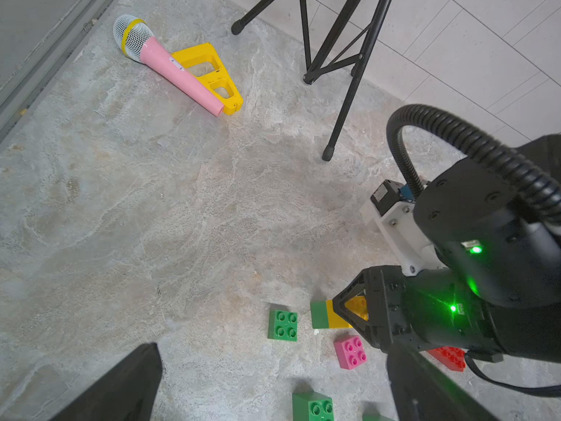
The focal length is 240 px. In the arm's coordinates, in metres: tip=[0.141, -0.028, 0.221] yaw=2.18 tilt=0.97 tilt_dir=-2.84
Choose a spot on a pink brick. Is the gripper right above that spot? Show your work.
Pink brick: pixel (349, 348)
Going straight down, the gripper lands at: (196, 341)
Gap right in the image ≈ 0.196 m
Gap up in the image ≈ -0.010 m
Image right, in the arm's axes = (cos(yaw), sin(yaw)) = (cos(2.18), sin(2.18)) = (-0.572, 0.820)
Image up, in the arm's axes = (-sin(yaw), cos(yaw)) = (-0.820, -0.572)
Move = gap right · image right + gap up · image up = 0.196 · (-0.572, 0.820) + (-0.010) · (-0.820, -0.572) = (-0.104, 0.166) m
Target = tip + move = (0.141, -0.028) + (-0.104, 0.166) = (0.037, 0.138) m
Length of the move = √((-0.104)² + 0.166²) = 0.196 m
Lined up (within 0.02 m)? 0.196 ≥ 0.02, so no
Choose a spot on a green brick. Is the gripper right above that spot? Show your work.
Green brick: pixel (283, 319)
Going straight down, the gripper lands at: (196, 341)
Gap right in the image ≈ 0.098 m
Gap up in the image ≈ 0.022 m
Image right, in the arm's axes = (cos(yaw), sin(yaw)) = (cos(2.18), sin(2.18)) = (-0.572, 0.820)
Image up, in the arm's axes = (-sin(yaw), cos(yaw)) = (-0.820, -0.572)
Move = gap right · image right + gap up · image up = 0.098 · (-0.572, 0.820) + 0.022 · (-0.820, -0.572) = (-0.074, 0.068) m
Target = tip + move = (0.141, -0.028) + (-0.074, 0.068) = (0.067, 0.040) m
Length of the move = √((-0.074)² + 0.068²) = 0.100 m
Lined up (within 0.02 m)? 0.100 ≥ 0.02, so no
